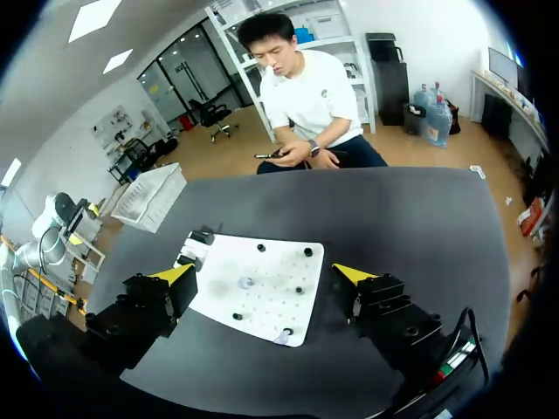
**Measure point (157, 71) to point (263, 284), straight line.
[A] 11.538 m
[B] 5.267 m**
[B] 5.267 m

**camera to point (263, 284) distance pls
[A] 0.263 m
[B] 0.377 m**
[A] 0.263 m

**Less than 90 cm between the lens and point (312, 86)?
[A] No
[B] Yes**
[B] Yes

